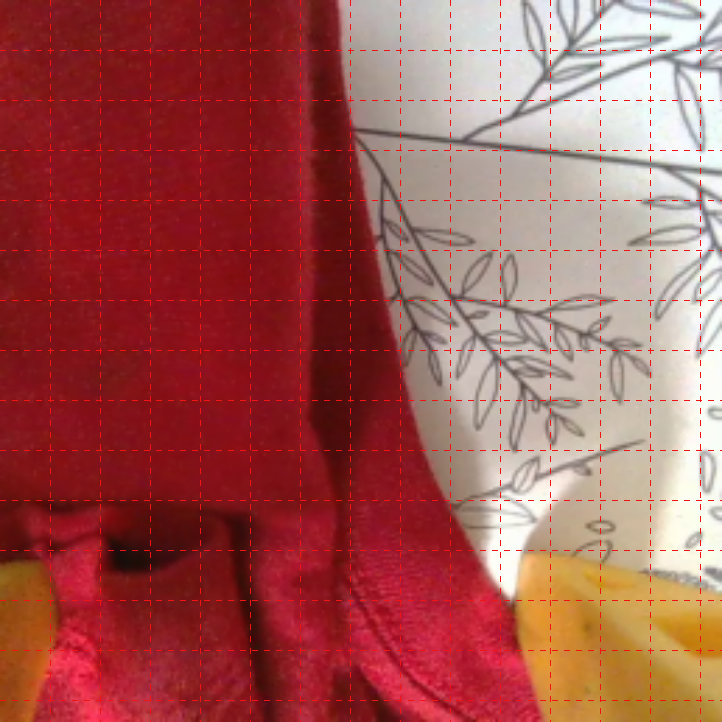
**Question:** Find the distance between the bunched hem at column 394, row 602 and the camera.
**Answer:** It's 8.7 centimetres away.

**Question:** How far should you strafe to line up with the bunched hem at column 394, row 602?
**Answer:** Looks like 1.6 centimetres to the right.

